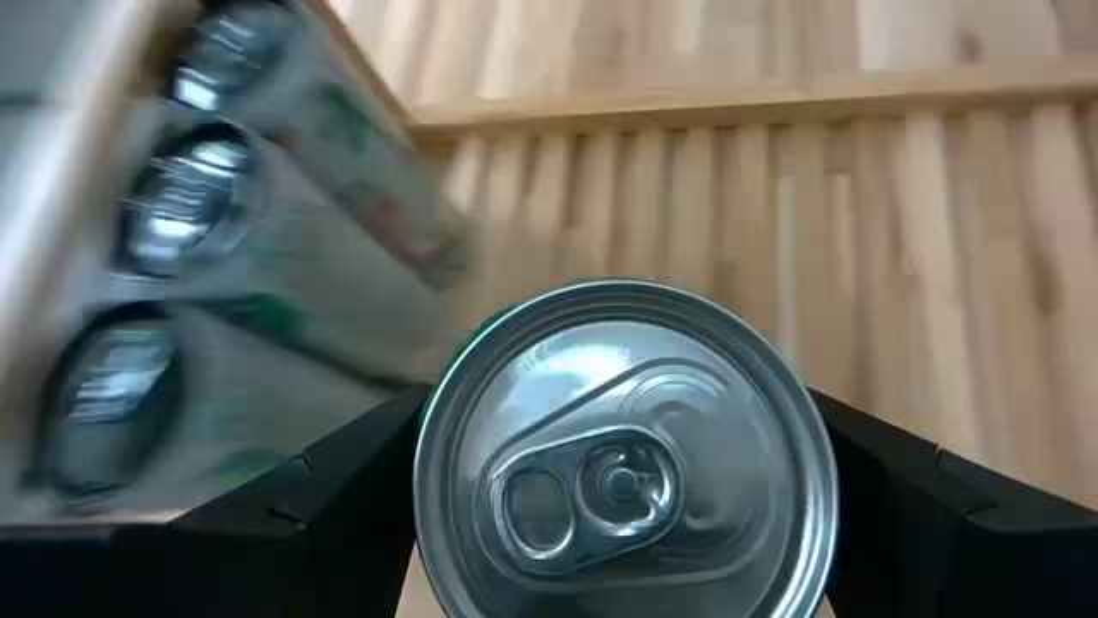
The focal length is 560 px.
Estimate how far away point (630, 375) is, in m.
0.08
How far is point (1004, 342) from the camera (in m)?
0.24
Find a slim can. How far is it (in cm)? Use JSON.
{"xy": [237, 241], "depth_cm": 15.1}
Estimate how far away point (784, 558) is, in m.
0.07
